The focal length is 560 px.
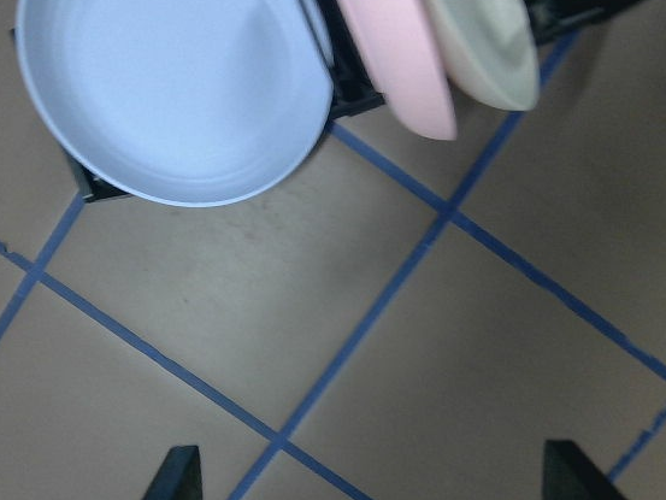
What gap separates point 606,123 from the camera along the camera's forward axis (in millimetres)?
420

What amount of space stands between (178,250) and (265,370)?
0.12 meters

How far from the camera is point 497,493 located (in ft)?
1.59

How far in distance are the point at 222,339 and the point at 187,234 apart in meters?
0.09

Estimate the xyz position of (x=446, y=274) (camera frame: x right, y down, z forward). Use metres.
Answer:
(0.089, 0.019, 0.446)

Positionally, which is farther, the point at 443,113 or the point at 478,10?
the point at 478,10

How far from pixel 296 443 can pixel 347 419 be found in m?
0.05

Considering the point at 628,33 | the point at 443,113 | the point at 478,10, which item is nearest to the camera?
the point at 443,113

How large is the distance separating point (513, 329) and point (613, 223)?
0.369ft

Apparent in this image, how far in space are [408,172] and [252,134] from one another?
12.1 centimetres

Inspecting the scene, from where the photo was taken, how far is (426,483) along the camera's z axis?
1.586 feet

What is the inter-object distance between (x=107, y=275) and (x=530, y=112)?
1.145ft

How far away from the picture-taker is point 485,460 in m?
0.48

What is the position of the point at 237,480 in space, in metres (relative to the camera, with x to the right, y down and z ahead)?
(-0.081, 0.197, 0.481)

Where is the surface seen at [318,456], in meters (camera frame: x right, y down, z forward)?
(-0.012, 0.175, 0.478)

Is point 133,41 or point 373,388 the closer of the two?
point 133,41

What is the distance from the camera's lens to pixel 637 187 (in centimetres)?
43.0

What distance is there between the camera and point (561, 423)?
0.47 meters

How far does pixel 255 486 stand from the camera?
0.48 meters

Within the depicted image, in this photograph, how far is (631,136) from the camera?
42.2cm

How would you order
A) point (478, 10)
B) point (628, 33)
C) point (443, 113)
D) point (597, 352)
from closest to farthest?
point (443, 113), point (478, 10), point (628, 33), point (597, 352)

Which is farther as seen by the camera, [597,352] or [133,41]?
[597,352]

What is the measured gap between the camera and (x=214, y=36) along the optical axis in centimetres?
39.9
